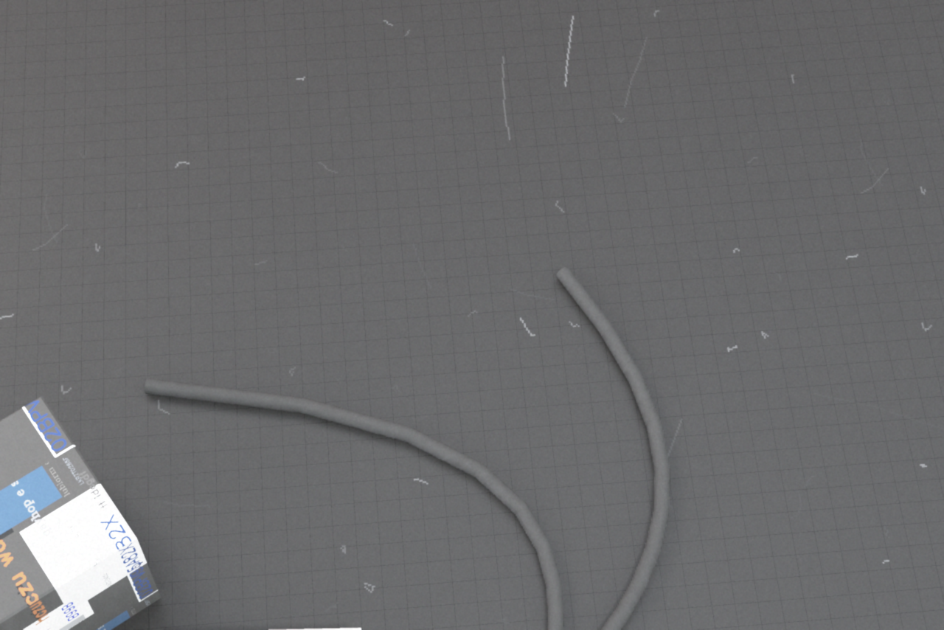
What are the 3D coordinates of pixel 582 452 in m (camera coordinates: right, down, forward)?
(0.045, 0.057, 0.745)

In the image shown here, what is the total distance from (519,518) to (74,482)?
0.177m

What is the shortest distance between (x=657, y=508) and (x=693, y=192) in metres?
0.155

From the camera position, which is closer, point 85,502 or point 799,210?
point 85,502

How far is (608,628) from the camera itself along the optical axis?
27.69 inches

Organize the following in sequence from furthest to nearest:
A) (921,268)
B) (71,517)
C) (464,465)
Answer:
(921,268) → (464,465) → (71,517)

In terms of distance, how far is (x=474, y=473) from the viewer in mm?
735

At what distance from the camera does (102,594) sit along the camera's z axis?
0.675m

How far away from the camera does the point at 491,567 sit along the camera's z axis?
2.366ft

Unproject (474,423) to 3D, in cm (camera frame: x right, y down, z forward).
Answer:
(0.1, 4.5, 75.1)

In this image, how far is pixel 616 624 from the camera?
70.4 cm

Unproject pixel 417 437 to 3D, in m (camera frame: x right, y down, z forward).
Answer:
(-0.022, 0.050, 0.740)

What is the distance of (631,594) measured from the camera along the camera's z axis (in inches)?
27.94

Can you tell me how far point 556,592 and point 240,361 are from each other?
0.167m

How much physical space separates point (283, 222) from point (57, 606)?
0.212 metres

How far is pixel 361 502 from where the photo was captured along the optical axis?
734 millimetres

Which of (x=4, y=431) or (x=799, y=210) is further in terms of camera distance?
(x=799, y=210)

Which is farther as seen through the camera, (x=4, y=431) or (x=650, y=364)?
(x=650, y=364)

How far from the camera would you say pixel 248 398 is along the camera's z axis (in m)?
0.748

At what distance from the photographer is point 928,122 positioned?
0.825 metres

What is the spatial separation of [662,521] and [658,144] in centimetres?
18.5

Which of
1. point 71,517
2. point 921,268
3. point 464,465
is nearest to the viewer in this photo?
point 71,517

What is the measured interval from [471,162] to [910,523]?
24.7 centimetres
